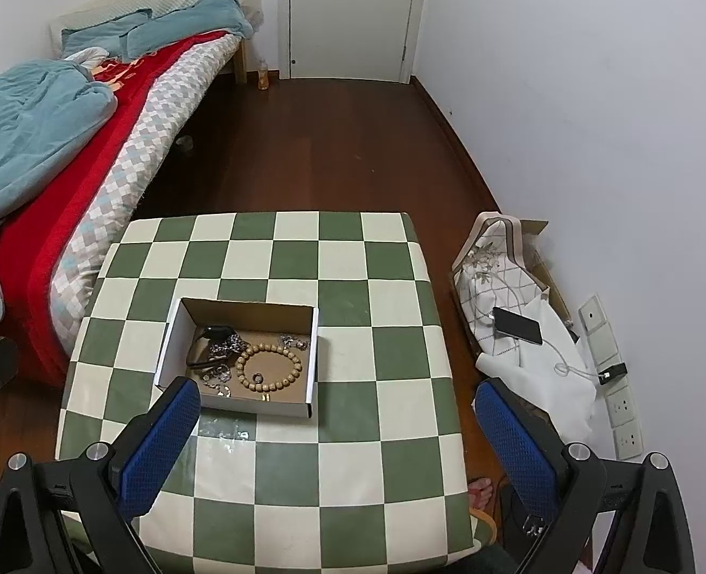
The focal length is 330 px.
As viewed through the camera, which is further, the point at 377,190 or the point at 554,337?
the point at 377,190

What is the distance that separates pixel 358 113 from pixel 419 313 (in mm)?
1617

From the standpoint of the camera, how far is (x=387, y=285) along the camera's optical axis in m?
0.51

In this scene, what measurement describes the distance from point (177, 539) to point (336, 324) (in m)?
0.37

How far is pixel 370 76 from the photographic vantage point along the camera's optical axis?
2.06 meters

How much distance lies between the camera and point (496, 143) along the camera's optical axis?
3.902 feet

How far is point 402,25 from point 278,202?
5.373 ft

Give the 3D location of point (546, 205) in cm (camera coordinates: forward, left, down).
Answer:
(92.6, -63.1, -26.1)

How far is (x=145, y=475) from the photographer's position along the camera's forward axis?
6.4 centimetres

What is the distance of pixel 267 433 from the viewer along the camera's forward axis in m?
0.37

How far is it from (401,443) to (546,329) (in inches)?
24.44

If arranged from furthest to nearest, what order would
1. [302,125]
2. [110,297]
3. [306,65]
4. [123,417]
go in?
[306,65] → [302,125] → [110,297] → [123,417]

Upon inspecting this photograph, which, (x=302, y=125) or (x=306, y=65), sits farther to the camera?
(x=306, y=65)

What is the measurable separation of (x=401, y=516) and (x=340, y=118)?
182.1cm

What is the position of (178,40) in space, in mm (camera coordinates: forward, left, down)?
(1218, 909, -1313)

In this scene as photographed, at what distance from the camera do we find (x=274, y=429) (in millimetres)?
374

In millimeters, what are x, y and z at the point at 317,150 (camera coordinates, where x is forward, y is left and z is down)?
(1472, 163, -646)

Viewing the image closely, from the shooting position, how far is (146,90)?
82.0 centimetres

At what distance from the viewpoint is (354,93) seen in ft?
6.26

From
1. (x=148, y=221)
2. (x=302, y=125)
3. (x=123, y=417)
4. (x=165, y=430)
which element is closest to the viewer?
(x=165, y=430)

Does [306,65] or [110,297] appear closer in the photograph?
[110,297]

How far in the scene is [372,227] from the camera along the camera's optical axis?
582 mm

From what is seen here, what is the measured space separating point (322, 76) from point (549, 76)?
1.73 meters
